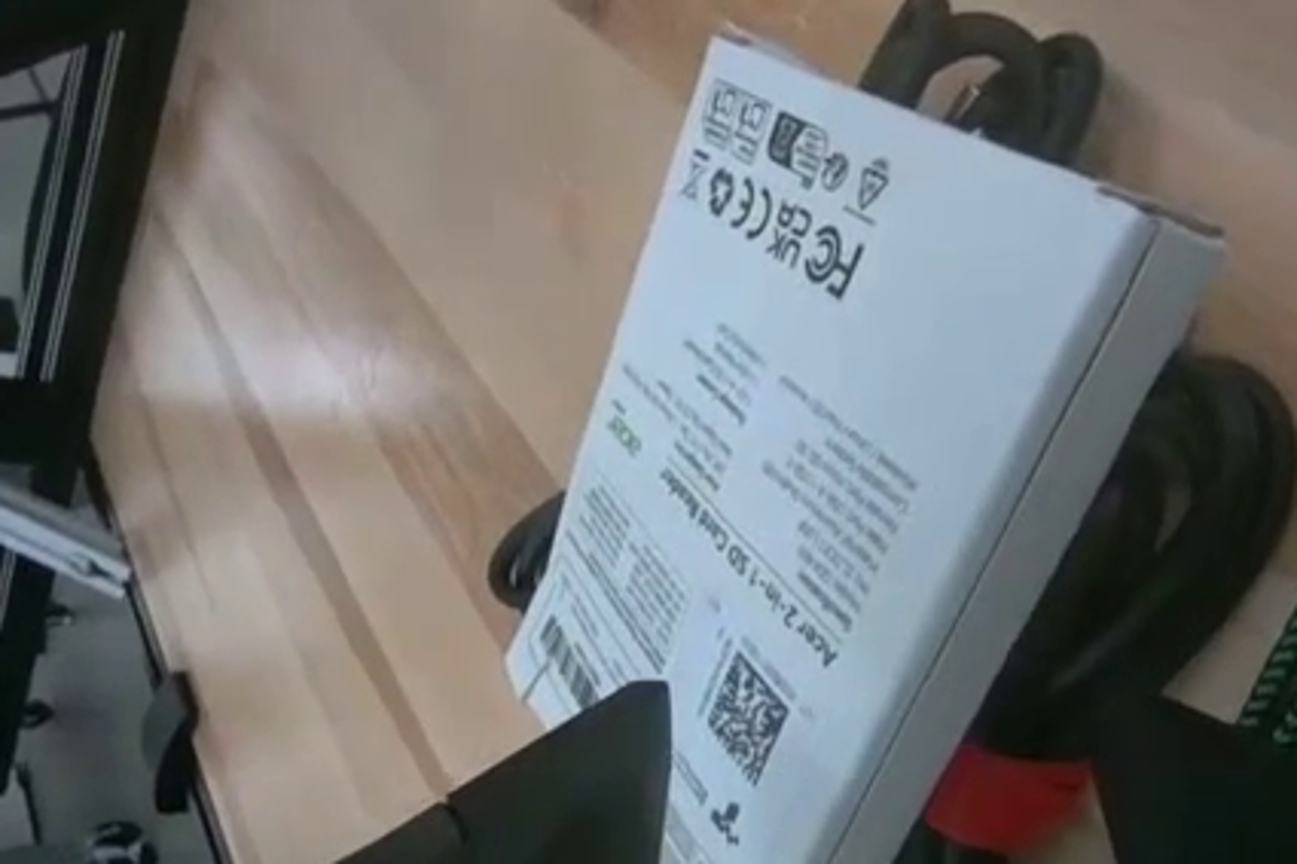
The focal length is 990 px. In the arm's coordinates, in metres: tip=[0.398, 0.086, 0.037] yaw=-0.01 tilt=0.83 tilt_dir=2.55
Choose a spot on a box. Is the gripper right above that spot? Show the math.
Box: pixel (849, 572)
Spot straight below the gripper: (904, 717)
Error right in the image ≈ -0.006 m
Error up in the image ≈ 0.017 m
Image right, in the arm's axes = (cos(yaw), sin(yaw)) = (cos(-0.01), sin(-0.01)) = (1.000, -0.010)
Image up, in the arm's axes = (-sin(yaw), cos(yaw)) = (0.010, 1.000)
Move = error right · image right + error up · image up = -0.006 · (1.000, -0.010) + 0.017 · (0.010, 1.000) = (-0.006, 0.017) m
New position = tip + move = (0.398, 0.086) + (-0.006, 0.017) = (0.392, 0.103) m
Distance to move = √((-0.006)² + 0.017²) = 0.018 m
Lined up (within 0.02 m)? 0.018 < 0.02, so yes
